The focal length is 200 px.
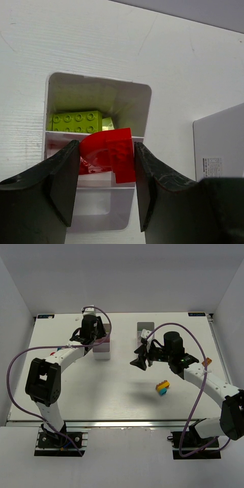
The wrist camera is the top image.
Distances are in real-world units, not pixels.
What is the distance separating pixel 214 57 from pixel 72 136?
0.353 m

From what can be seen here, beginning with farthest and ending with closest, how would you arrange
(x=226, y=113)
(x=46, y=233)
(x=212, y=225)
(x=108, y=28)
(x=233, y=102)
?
1. (x=233, y=102)
2. (x=108, y=28)
3. (x=226, y=113)
4. (x=46, y=233)
5. (x=212, y=225)

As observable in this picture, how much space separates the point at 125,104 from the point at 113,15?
209 millimetres

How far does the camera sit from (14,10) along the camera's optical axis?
297 millimetres

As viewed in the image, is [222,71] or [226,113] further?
[222,71]

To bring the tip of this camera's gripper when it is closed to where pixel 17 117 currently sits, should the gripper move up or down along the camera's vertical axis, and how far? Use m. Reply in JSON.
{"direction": "up", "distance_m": 0.024}

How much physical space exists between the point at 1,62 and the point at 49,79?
0.168m

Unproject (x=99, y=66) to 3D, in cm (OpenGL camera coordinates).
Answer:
(-3.6, 9.0, -32.3)

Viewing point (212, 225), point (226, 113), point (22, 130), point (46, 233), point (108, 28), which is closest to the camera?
point (212, 225)

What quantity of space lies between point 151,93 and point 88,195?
174 mm

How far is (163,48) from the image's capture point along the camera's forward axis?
37.1 cm

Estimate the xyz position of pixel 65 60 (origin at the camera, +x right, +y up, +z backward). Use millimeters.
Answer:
(-88, 95, -307)

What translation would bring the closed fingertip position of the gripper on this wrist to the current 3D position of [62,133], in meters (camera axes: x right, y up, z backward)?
(-0.041, 0.008, -0.023)

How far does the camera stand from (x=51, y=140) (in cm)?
19.5

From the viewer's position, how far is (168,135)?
0.338 meters

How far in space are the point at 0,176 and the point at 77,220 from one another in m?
0.114

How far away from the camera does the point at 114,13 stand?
353mm

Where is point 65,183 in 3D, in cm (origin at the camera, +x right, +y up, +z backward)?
(-2.9, -3.1, -10.0)

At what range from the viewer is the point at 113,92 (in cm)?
20.1

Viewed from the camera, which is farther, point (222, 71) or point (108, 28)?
point (222, 71)

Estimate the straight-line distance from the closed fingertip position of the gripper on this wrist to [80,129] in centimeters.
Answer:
11.0

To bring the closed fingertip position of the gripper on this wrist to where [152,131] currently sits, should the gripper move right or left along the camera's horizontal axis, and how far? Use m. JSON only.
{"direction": "right", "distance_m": 0.061}

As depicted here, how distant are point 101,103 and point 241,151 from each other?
186mm

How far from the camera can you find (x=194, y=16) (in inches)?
15.60

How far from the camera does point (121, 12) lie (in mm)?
357

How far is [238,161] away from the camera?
258 millimetres
